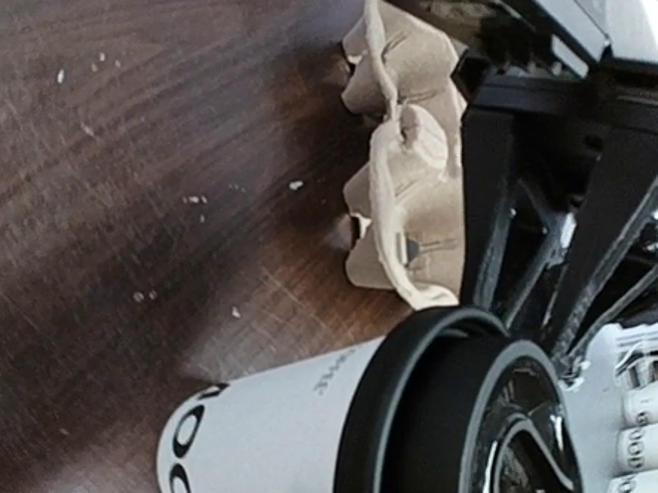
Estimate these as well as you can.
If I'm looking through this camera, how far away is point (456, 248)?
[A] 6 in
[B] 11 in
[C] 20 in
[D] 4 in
[B] 11 in
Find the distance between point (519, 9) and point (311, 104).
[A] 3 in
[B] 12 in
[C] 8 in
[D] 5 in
[C] 8 in
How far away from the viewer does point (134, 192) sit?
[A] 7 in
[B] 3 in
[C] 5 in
[A] 7 in
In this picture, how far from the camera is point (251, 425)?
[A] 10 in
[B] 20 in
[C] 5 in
[C] 5 in
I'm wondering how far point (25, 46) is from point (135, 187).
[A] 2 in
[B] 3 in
[B] 3 in
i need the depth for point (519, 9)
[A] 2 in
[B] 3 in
[B] 3 in
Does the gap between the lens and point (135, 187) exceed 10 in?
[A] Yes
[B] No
[B] No
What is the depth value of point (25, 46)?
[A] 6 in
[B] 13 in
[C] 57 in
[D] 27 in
[A] 6 in
